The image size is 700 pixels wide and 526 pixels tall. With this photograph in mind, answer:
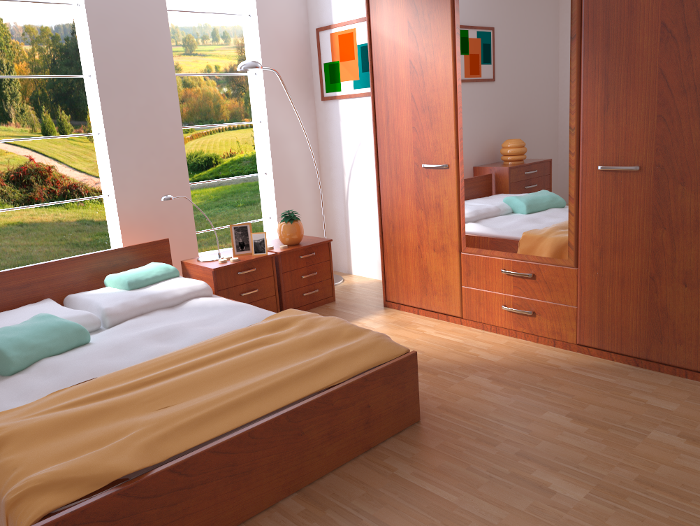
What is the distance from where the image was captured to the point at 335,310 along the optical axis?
3.99 m

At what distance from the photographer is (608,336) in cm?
291

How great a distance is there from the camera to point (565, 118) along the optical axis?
9.31ft

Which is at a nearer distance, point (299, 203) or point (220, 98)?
point (299, 203)

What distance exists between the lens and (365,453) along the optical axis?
228 centimetres

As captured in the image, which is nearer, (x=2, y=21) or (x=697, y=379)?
(x=697, y=379)

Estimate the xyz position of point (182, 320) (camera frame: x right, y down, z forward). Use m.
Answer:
(-0.81, 0.28, 3.01)

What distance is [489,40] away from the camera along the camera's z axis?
3.04 metres

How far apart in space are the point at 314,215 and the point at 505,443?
115 inches

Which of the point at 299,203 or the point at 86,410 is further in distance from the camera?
the point at 299,203

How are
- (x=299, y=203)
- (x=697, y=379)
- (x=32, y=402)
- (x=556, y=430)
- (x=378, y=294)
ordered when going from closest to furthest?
(x=32, y=402)
(x=556, y=430)
(x=697, y=379)
(x=378, y=294)
(x=299, y=203)

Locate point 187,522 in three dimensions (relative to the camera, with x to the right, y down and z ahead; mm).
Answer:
(-470, 749, 1792)

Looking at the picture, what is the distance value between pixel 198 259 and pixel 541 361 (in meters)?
2.04

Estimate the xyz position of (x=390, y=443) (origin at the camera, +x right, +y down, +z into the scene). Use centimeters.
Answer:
(15, 68, 234)

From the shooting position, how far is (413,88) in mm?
3447

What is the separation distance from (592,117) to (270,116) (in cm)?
243

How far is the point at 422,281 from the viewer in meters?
3.70

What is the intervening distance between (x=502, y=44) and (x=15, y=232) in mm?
4379

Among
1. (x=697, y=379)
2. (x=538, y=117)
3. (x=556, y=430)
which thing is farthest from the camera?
(x=538, y=117)

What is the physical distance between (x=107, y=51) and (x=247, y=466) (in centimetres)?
277

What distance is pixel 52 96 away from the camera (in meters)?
5.36

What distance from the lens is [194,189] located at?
6.15 m

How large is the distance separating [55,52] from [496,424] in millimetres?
4912
